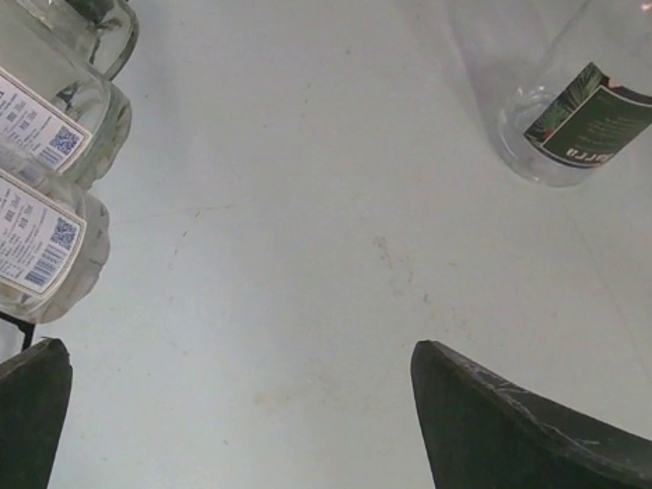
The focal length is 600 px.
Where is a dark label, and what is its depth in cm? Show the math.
Location: (596, 118)
Opposite edges: (568, 87), (628, 142)
Size in the image = √((628 − 568)² + (142 − 87)²) = 81 px
True size ≈ 5.9 cm
Depth = focal length × true size / size in the image = 600 × 5.9 / 81 = 43.7 cm
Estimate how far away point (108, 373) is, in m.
0.381
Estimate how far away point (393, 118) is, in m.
0.499
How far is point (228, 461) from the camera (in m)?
0.369
